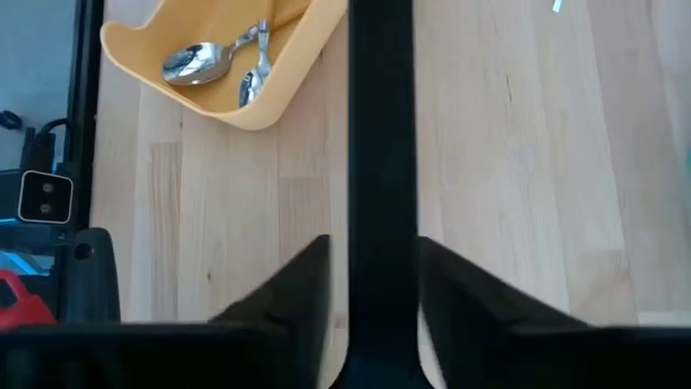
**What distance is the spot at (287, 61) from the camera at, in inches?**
Roughly 10.4 inches from the viewpoint.

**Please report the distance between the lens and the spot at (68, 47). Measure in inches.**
14.2 inches from the camera.

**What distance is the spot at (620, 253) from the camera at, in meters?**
0.275 meters.

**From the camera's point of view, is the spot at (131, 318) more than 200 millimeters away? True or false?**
True.

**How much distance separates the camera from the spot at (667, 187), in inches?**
Roughly 10.9 inches from the viewpoint.

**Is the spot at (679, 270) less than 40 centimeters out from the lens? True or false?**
True.

